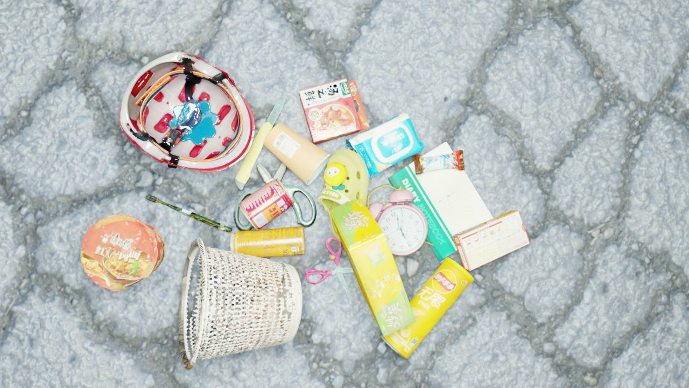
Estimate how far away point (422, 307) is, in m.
0.967
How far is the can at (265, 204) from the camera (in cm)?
97.8
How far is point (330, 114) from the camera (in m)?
1.005
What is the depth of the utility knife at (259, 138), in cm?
102.4
